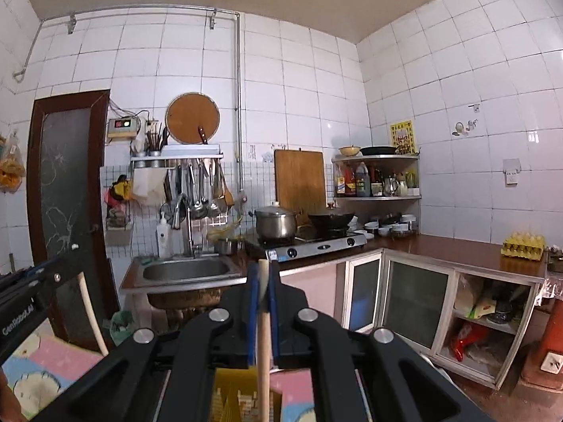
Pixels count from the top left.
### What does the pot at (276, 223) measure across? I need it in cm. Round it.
23 cm

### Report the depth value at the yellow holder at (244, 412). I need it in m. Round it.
0.26 m

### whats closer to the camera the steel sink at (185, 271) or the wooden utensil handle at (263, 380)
the wooden utensil handle

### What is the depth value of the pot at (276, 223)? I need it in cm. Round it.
136 cm

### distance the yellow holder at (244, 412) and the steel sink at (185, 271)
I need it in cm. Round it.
102 cm

